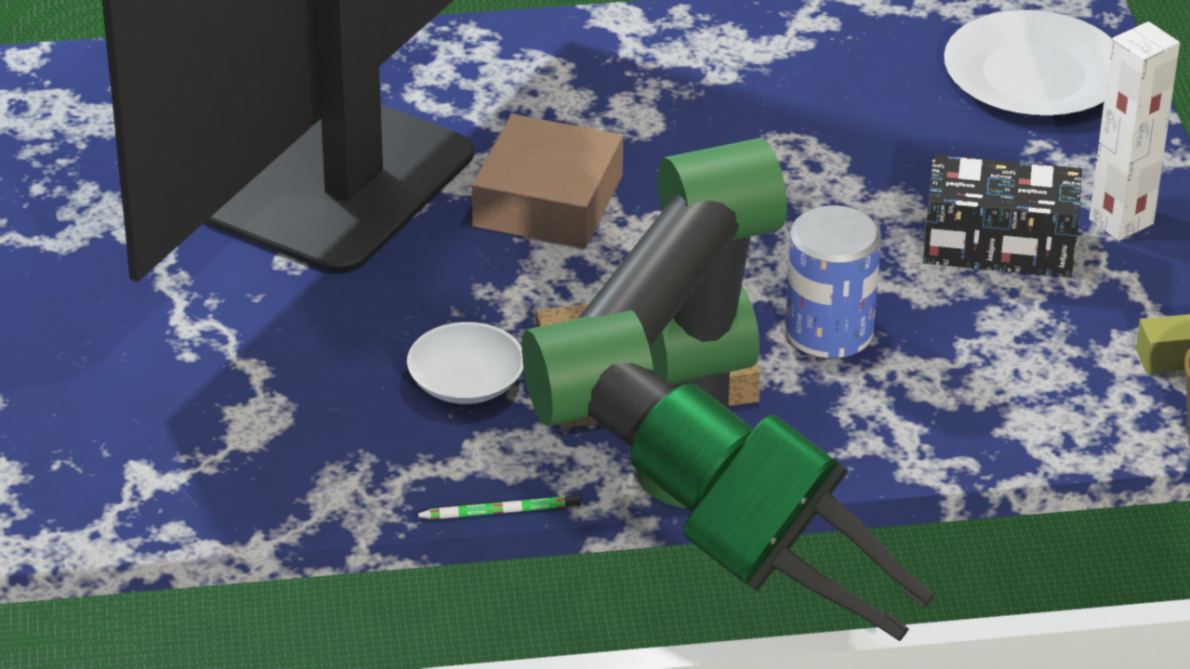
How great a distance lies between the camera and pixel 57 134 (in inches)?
120.82

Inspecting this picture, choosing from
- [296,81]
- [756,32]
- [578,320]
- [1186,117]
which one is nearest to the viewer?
[578,320]

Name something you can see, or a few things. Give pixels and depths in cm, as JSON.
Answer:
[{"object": "monitor", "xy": [270, 125], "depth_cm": 286.9}, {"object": "pen", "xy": [501, 507], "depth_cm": 268.2}]

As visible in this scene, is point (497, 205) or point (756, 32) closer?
point (497, 205)

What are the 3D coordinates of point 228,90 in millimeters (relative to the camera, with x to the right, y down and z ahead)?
(-300, -200, 2789)

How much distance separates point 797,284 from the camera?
9.194 feet

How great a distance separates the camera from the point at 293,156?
3.030 m

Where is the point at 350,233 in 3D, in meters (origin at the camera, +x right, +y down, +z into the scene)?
(-0.211, -0.087, 2.945)

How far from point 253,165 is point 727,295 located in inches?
19.92

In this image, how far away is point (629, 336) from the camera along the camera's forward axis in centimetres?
237.7

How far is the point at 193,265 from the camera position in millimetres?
2925

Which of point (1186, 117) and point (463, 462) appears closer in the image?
point (463, 462)

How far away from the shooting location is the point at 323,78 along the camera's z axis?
2.909m

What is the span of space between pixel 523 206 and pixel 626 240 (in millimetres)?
95

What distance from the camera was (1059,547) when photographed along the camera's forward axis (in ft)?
12.287

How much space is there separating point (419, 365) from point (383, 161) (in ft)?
0.941

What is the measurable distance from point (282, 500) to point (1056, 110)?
840 mm

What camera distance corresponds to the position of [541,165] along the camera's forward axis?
2962 millimetres
